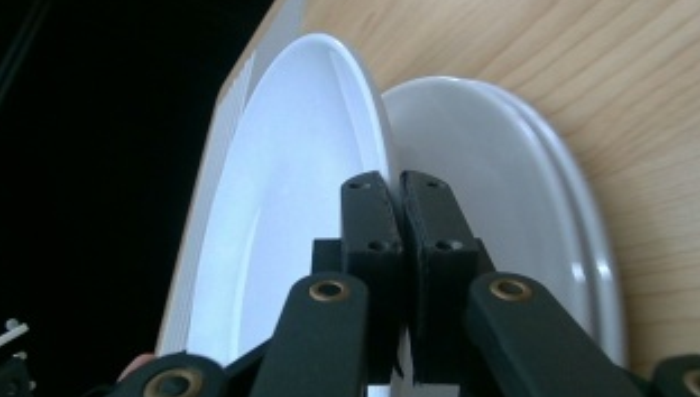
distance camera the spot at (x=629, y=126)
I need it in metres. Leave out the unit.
0.132
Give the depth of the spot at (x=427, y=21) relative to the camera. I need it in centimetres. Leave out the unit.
24.9
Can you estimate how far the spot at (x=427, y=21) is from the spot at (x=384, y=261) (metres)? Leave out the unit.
0.202
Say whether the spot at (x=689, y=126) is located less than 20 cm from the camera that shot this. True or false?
true
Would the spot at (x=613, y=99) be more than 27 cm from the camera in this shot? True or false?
false
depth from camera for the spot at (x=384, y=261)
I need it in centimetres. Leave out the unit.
7.7
